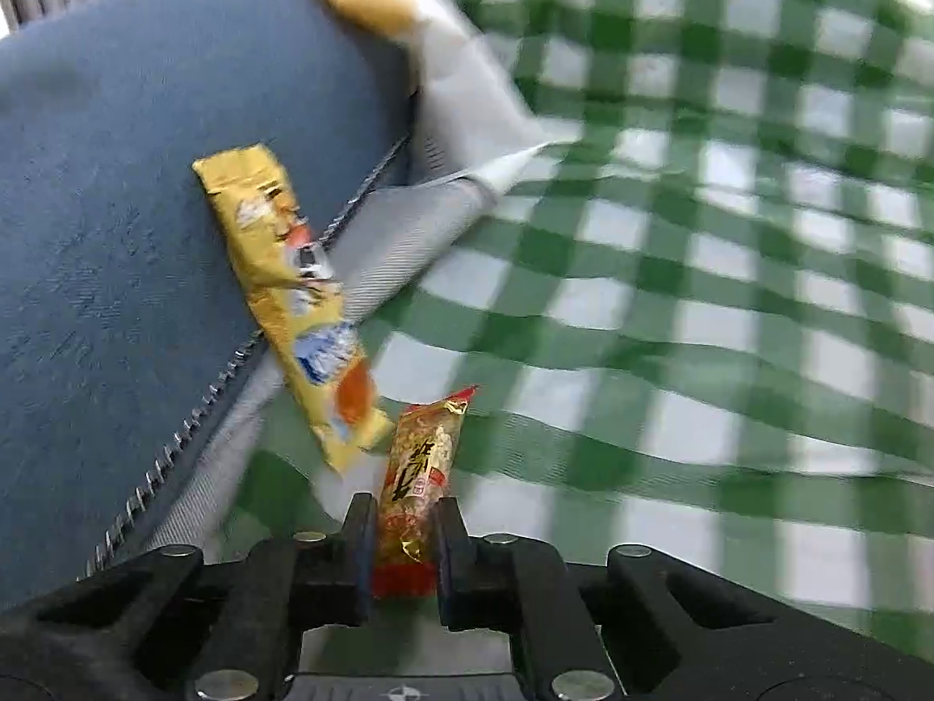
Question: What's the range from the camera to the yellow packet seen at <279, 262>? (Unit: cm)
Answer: 19.4 cm

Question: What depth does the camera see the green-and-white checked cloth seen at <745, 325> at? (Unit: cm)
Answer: 23.9 cm

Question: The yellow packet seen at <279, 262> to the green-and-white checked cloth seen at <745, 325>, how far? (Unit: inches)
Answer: 7.8 in

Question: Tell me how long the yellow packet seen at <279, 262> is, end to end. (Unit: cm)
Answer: 11.5 cm

